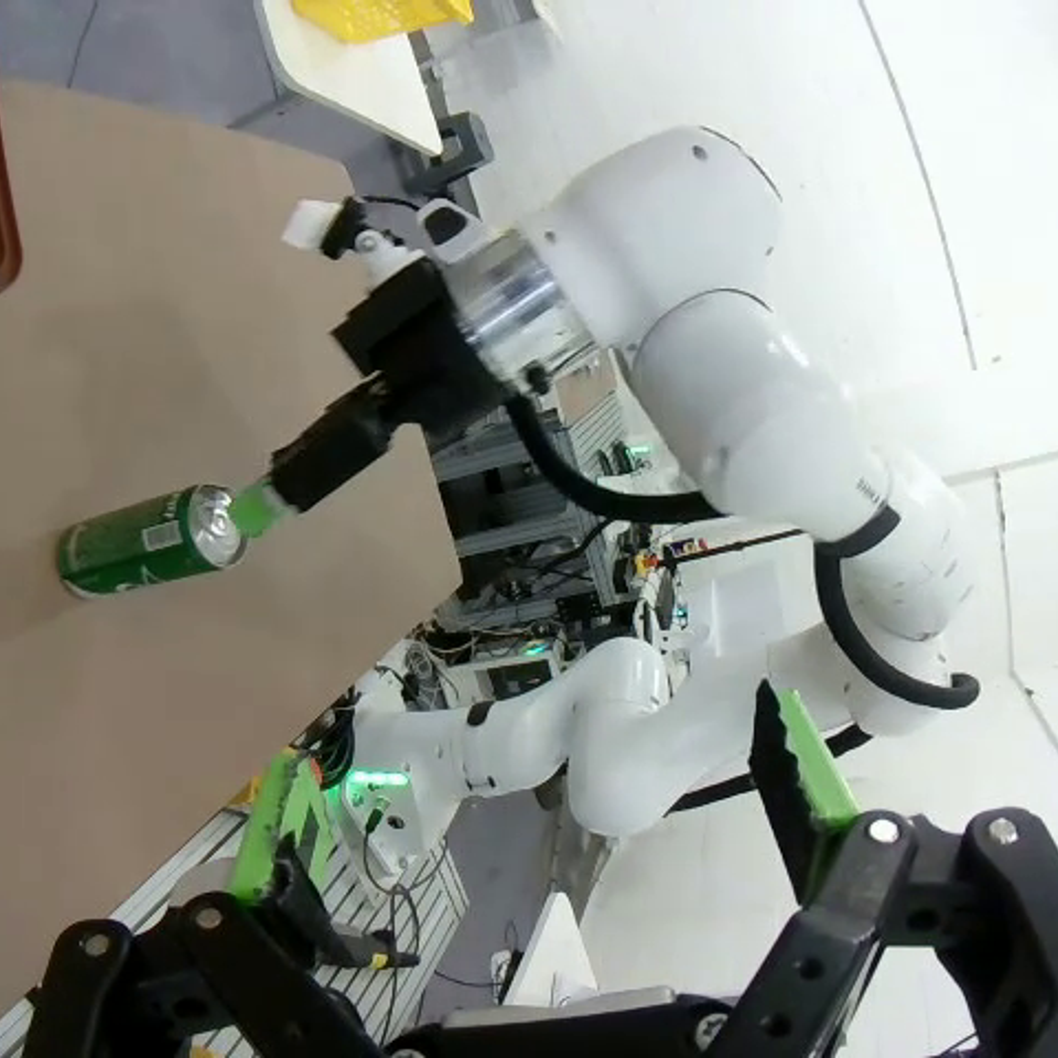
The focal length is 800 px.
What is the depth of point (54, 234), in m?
0.507
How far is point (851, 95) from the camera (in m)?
3.417
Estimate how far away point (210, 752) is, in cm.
58.0
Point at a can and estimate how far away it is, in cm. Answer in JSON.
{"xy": [144, 547], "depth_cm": 44.8}
